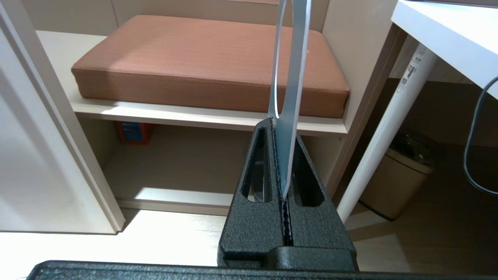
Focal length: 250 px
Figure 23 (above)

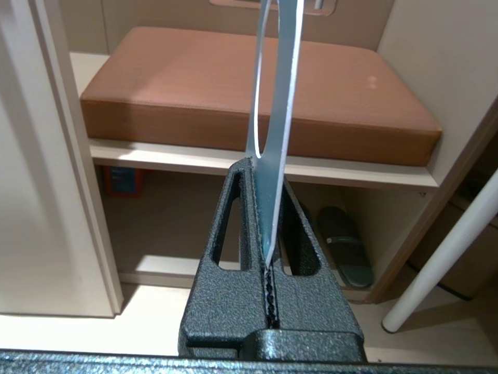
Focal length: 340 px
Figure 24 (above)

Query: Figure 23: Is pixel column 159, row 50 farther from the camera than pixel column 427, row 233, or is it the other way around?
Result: Pixel column 427, row 233 is the farther one.
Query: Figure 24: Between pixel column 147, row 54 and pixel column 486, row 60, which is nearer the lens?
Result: That would be pixel column 486, row 60.
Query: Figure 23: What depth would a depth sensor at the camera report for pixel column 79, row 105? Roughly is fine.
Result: Close to 62 cm.
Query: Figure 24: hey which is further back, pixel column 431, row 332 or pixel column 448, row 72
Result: The more distant is pixel column 431, row 332.
